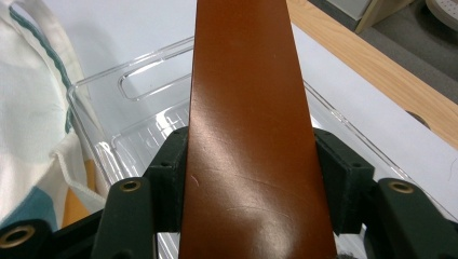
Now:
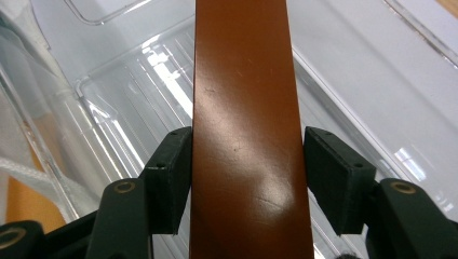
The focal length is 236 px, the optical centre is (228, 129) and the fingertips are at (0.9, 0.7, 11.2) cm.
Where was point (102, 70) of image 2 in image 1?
[130, 130]
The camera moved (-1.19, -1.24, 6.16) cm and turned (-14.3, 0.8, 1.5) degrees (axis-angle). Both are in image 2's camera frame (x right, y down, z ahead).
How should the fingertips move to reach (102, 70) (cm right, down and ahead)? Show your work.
In image 1: (130, 130)
Lens distortion: small, but the shift is too small to rely on once the turn is undone
Depth ≈ 17.2 cm
Right of the camera = (x − centre x) × depth / focal length = (102 − 228) × 17.2 / 236 = -9.2 cm
Down from the camera = (y − centre y) × depth / focal length = (70 − 129) × 17.2 / 236 = -4.3 cm
Offset = (right, down, depth) − fingertips = (-9.2, -4.3, 17.2) − (0.9, 0.7, 11.2) = (-10.1, -5.0, 6.0) cm
Would the fingertips close on that exact spot? no
